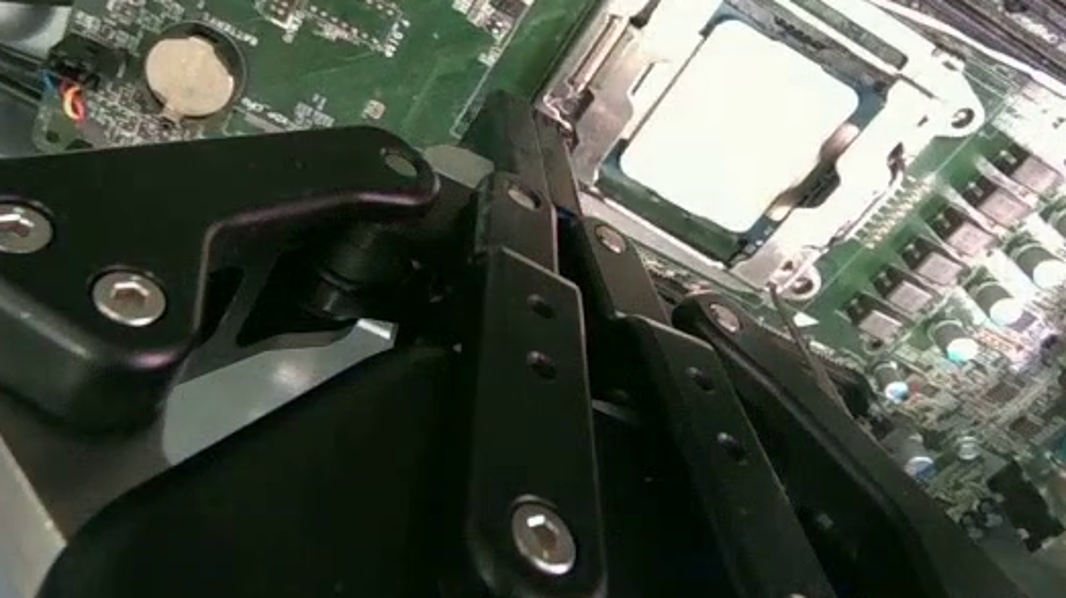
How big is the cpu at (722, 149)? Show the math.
True span: about 4.4 cm
Edges: (682, 206), (795, 49)
Apparent span = sqrt((795 - 682)^2 + (206 - 49)^2) = 193 px
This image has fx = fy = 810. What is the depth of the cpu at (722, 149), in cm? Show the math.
Depth = focal length * true span / apparent span = 810 * 4.4 / 193 = 18.5 cm
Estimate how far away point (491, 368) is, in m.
0.082
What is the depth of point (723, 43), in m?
0.173
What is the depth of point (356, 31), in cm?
18.3
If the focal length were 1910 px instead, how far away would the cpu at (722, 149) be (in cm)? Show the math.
Depth = focal length * true span / apparent span = 1910 * 4.4 / 193 = 43.5 cm
